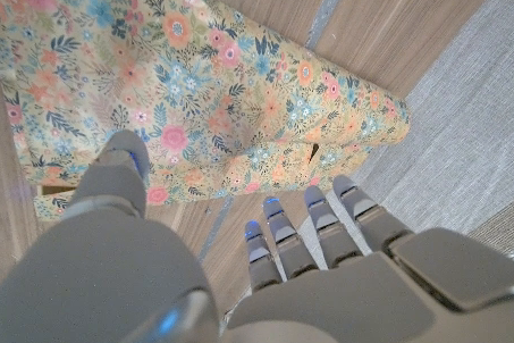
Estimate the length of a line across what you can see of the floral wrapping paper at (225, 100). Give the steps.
Actual size ≈ 41.1 cm
Edge pixels: (6, 100), (401, 100)
Apparent size = 401 - 6 = 395 px
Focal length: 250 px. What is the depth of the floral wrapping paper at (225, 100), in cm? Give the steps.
Depth = focal length · actual size / apparent size = 250 · 41.1 / 395 = 26.0 cm
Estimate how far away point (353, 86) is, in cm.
29.6
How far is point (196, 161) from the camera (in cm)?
24.7
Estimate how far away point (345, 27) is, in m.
0.29
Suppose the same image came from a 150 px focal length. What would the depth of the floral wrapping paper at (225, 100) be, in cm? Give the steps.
Depth = focal length · actual size / apparent size = 150 · 41.1 / 395 = 15.6 cm
